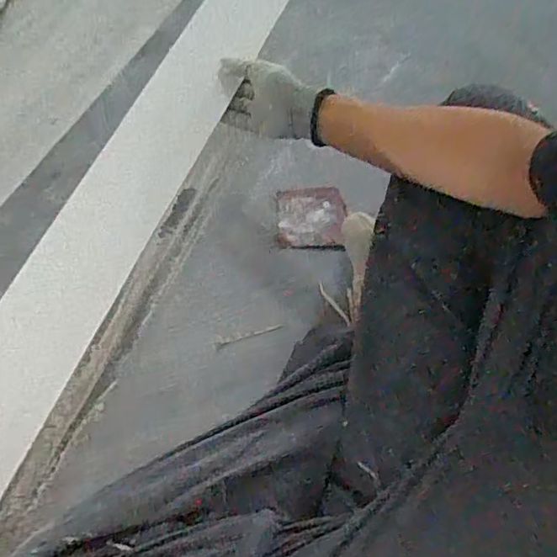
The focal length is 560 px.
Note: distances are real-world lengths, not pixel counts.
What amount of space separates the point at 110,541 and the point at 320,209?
0.56m

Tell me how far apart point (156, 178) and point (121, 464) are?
0.35 meters

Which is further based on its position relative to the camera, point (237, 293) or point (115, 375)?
point (237, 293)

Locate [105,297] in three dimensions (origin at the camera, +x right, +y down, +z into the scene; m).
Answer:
(-0.197, 0.022, 0.634)

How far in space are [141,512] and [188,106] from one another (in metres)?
0.50

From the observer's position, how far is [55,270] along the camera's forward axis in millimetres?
614

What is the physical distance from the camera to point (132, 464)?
2.123ft

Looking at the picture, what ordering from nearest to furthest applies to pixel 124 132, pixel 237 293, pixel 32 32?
pixel 124 132, pixel 237 293, pixel 32 32

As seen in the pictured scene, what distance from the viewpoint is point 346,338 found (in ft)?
2.08

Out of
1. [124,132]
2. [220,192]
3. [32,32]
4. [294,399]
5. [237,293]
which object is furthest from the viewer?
[32,32]

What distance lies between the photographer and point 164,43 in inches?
44.70

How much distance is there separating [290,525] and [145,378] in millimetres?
321

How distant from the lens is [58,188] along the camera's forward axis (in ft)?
2.85

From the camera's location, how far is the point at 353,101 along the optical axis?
2.251 ft

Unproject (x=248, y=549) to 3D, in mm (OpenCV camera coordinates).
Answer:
(-23, 204, 421)

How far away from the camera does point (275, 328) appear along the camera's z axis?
75.5 cm

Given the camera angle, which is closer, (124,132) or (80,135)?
(124,132)

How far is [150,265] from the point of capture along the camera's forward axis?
79.0 centimetres

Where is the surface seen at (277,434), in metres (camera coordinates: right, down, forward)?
(-0.001, 0.144, 0.514)

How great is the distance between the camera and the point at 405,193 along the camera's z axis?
0.66 m

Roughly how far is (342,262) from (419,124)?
0.22 metres

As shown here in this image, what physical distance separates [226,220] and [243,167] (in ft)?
0.32

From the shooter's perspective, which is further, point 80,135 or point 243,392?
point 80,135
